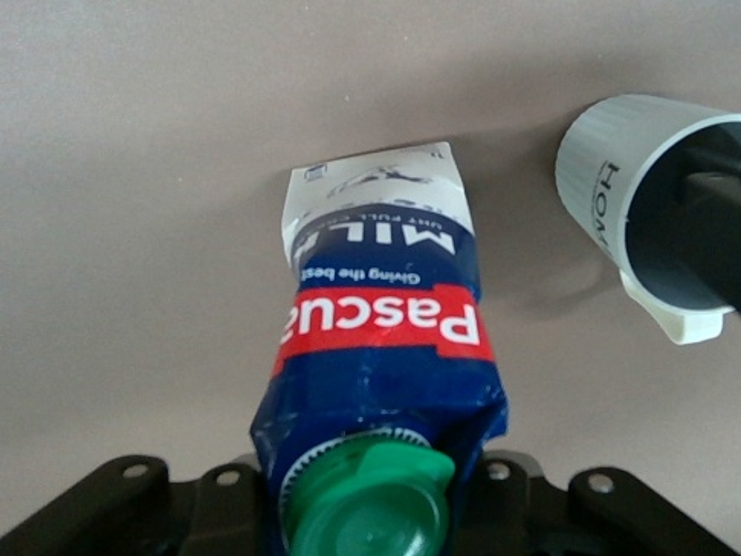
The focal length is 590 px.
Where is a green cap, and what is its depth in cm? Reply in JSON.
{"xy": [372, 512], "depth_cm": 10.3}
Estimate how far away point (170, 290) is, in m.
0.313
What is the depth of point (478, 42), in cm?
29.1
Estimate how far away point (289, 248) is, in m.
0.223
